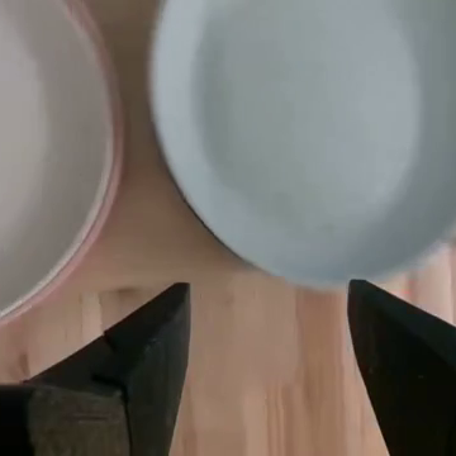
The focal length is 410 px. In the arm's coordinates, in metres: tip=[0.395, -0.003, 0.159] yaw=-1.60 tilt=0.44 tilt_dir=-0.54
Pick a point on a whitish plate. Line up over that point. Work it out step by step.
Whitish plate: at (321, 95)
Where the gripper would land: (193, 262)
Gap right in the picture ≈ 0.069 m
Gap up in the picture ≈ 0.101 m
Picture right, in the arm's axes = (cos(yaw), sin(yaw)) = (cos(-1.60), sin(-1.60)) = (-0.029, -1.000)
Picture up, in the arm's axes = (-sin(yaw), cos(yaw)) = (1.000, -0.029)
Move = gap right · picture right + gap up · picture up = 0.069 · (-0.029, -1.000) + 0.101 · (1.000, -0.029) = (0.099, -0.072) m
Target = tip + move = (0.395, -0.003) + (0.099, -0.072) = (0.494, -0.075) m
Distance to move = √(0.099² + (-0.072)²) = 0.122 m
Already lined up (within 0.02 m)? 0.122 ≥ 0.02, so no
